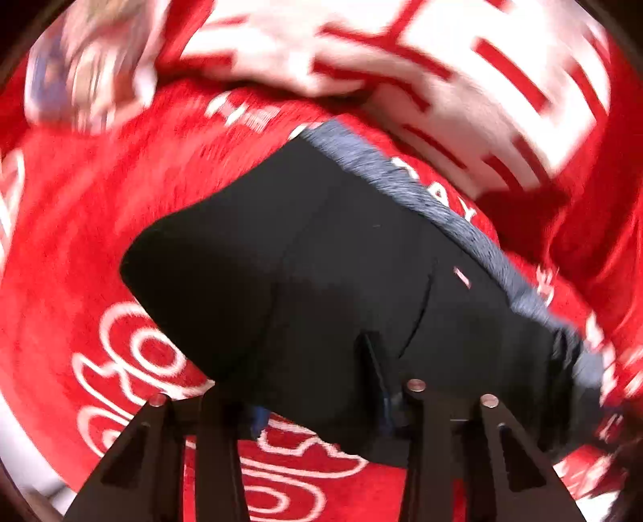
Seen from the camera, point column 393, row 193 lies at a depth of 6.5 inches.
Of point column 516, row 313 and point column 142, row 226, the shallower in depth is point column 142, row 226.
The actual distance between point column 340, row 316 and point column 443, row 101 is close to 6.8 inches.
The Euclidean distance from point column 210, row 346 to point column 393, row 193 measures 5.9 inches.
The z-distance from the camera to point column 340, row 316 is 5.1 inches.
